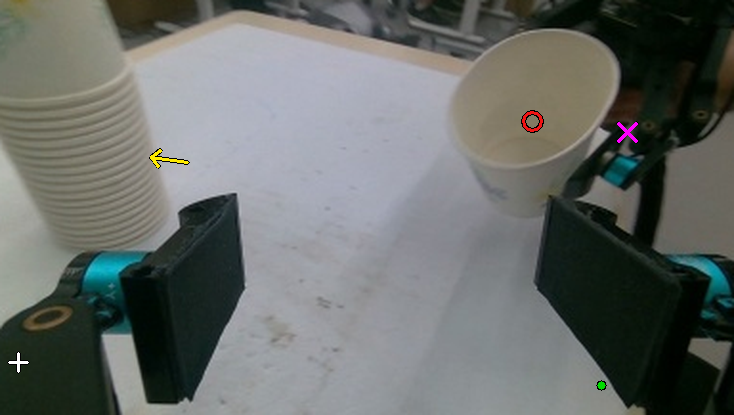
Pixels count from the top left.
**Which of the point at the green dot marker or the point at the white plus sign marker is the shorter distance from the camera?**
Checking the point at the green dot marker against the point at the white plus sign marker, the one with less depth is the point at the white plus sign marker.

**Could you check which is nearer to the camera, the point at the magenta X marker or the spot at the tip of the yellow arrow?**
In the comparison between the point at the magenta X marker and the spot at the tip of the yellow arrow, the closer to the camera is the point at the magenta X marker.

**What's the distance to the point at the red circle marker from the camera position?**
The point at the red circle marker sits 24.0 centimeters from the camera.

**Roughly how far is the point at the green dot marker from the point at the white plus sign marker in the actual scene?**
Going straight from the point at the green dot marker to the point at the white plus sign marker covers 24.6 centimeters.

